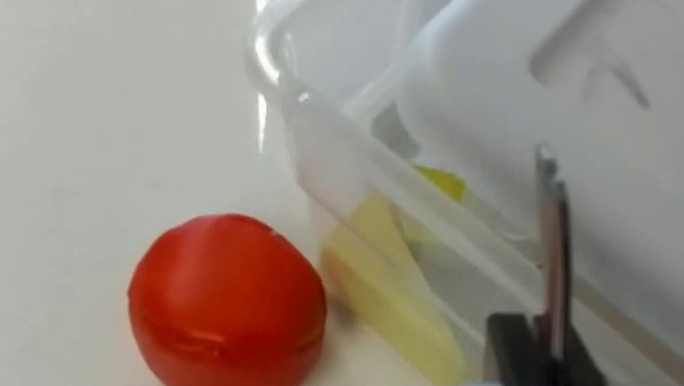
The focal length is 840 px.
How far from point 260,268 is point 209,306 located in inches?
0.72

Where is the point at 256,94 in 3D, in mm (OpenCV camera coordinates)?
(-32, -37, 328)

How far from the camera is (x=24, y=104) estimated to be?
1.022 ft

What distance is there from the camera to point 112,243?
287 mm

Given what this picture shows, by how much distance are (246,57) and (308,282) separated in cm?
11.9

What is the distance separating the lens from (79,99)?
0.32m

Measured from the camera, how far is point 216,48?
337mm

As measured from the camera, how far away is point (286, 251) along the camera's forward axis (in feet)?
0.81

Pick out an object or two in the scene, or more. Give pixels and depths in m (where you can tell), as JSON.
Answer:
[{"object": "red ball", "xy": [227, 310], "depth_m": 0.232}, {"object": "cake slicer", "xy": [554, 255]}]

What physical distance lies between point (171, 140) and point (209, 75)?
0.110ft

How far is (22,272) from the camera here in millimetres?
277

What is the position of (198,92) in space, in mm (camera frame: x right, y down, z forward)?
(-54, -37, 325)

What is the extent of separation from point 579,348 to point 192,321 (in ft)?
0.39

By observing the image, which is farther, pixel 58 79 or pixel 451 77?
pixel 58 79

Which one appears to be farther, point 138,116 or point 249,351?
point 138,116

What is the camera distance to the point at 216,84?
0.33 m

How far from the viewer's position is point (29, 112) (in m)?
0.31

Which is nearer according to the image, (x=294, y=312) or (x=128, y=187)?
(x=294, y=312)
